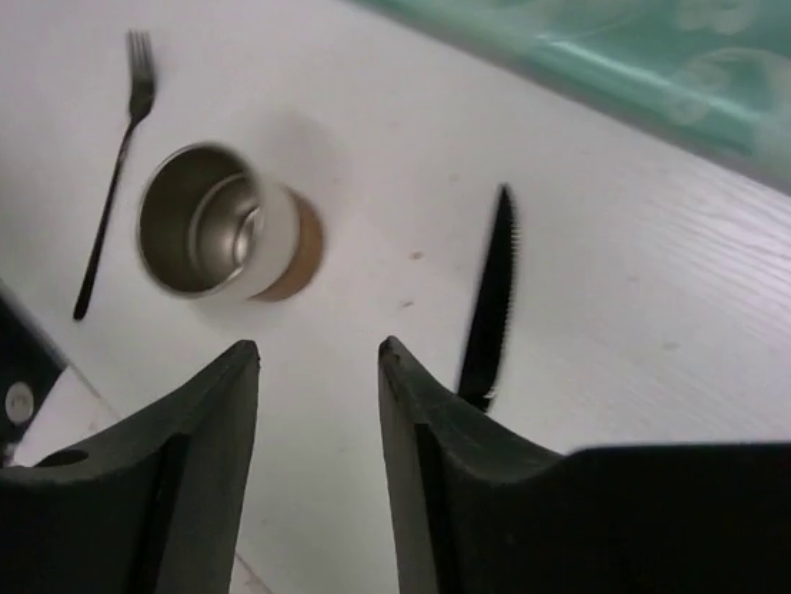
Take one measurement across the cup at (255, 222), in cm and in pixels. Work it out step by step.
Physical span ≈ 9.7 cm
Endpoints: (139, 218), (320, 225)
Apparent span = √((320 - 139)² + (225 - 218)²) = 181 px
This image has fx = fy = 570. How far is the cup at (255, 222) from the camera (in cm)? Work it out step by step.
Distance from the camera = focal length × physical span / apparent span = 570 × 9.7 / 181 = 30.5 cm
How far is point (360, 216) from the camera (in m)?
0.328
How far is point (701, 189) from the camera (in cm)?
25.6
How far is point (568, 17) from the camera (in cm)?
28.2
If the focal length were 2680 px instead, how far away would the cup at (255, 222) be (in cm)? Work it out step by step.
Distance from the camera = focal length × physical span / apparent span = 2680 × 9.7 / 181 = 143.6 cm
